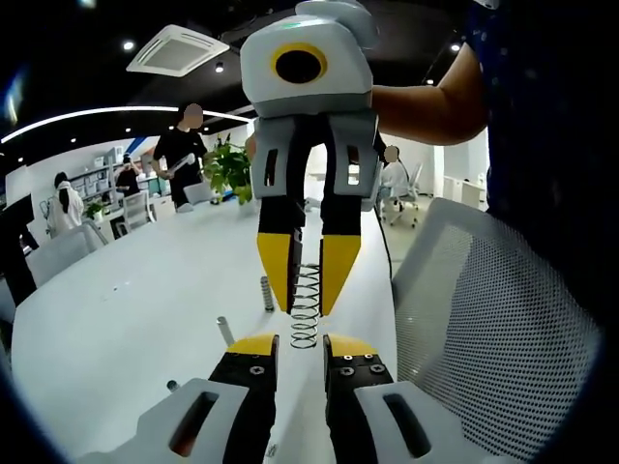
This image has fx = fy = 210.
Roughly how much farther back than the surface at column 451, row 332 is the surface at column 225, row 259? Round it.
Answer: 31 cm
Of the two, the surface at column 449, row 196 and the surface at column 172, row 306, which one is farther back?
Answer: the surface at column 449, row 196
With the surface at column 412, row 294 as zero, what's the depth of the surface at column 234, row 179? Round it.
Answer: 49 cm
How far is the surface at column 192, row 95 from me, looking through this camera? Round it.
Answer: 316 cm
